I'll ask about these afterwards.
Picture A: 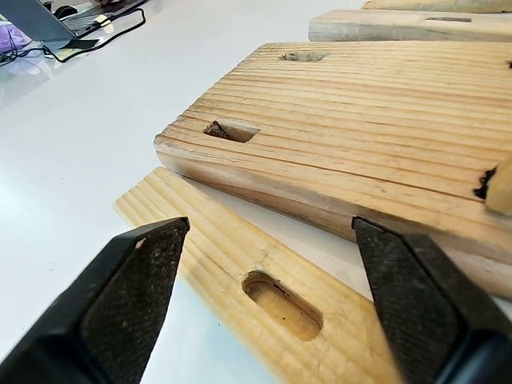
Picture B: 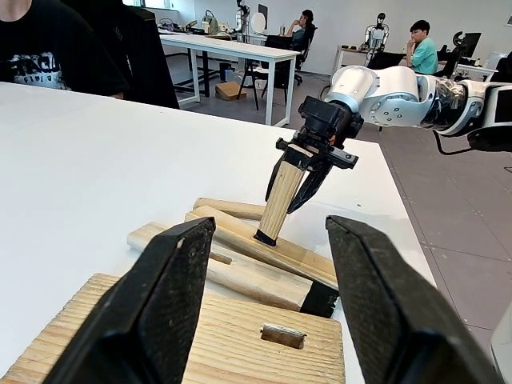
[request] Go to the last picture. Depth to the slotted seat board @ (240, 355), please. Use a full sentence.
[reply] The slotted seat board @ (240, 355) is at a depth of 19.2 cm.
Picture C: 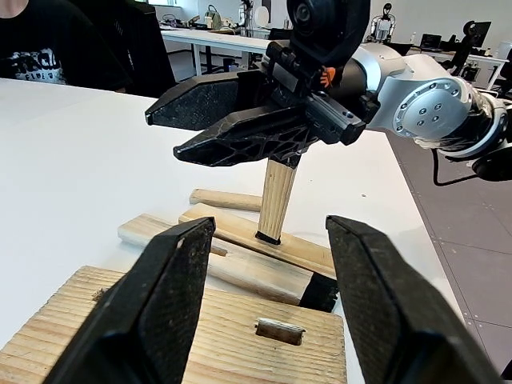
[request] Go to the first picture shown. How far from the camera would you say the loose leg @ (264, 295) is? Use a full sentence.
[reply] The loose leg @ (264, 295) appears at a camera distance of 10.2 cm.
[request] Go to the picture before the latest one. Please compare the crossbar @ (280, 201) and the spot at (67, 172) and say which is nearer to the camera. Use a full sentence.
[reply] The crossbar @ (280, 201) and the spot at (67, 172) differ in depth, and the closer of them is the crossbar @ (280, 201).
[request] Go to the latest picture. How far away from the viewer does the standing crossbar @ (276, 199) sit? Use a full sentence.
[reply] The camera sees the standing crossbar @ (276, 199) at a depth of 23.8 cm.
